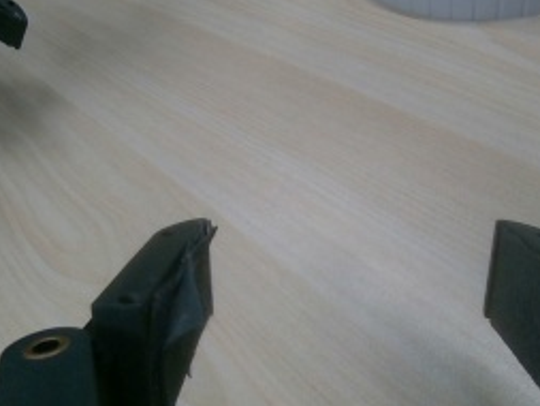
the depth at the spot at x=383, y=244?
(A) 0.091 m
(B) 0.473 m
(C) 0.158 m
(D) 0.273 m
(C)
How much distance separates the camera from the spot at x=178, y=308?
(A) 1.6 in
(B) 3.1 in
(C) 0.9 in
(B)
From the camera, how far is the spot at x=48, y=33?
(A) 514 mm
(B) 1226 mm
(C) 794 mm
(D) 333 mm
(D)
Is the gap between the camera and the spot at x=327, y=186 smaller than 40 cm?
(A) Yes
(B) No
(A)
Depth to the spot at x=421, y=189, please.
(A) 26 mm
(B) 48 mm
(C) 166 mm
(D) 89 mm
(C)
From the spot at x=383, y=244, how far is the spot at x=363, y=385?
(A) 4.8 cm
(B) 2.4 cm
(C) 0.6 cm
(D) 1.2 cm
(A)
